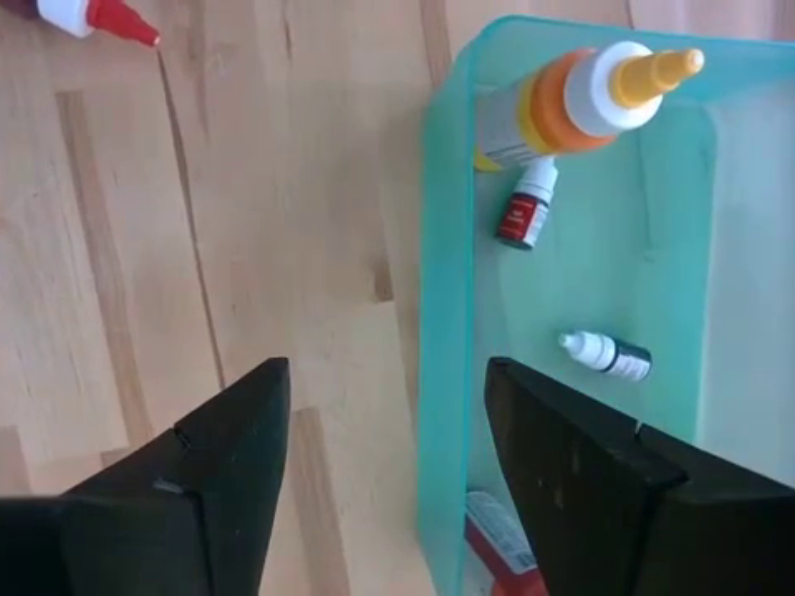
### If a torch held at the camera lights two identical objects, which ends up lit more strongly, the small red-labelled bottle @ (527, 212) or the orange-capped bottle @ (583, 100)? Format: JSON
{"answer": "the orange-capped bottle"}

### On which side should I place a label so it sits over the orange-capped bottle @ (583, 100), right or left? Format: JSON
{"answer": "right"}

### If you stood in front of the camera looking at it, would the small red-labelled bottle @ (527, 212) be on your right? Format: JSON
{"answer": "no"}

